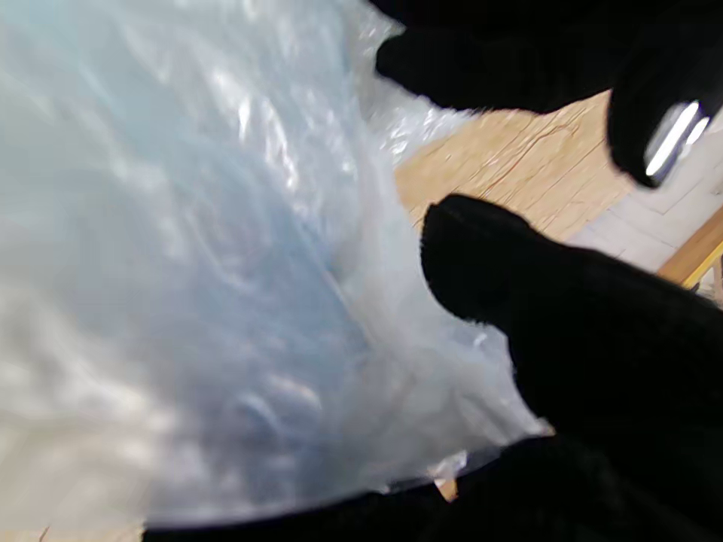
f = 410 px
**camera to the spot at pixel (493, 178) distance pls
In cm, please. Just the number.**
32.3

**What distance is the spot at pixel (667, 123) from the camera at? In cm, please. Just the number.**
8.5

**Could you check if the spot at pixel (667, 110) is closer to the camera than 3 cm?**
no

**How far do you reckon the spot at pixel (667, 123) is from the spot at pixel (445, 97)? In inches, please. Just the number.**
2.5

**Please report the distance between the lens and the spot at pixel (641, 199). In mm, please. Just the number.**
615

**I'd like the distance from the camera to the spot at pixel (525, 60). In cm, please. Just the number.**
12.0

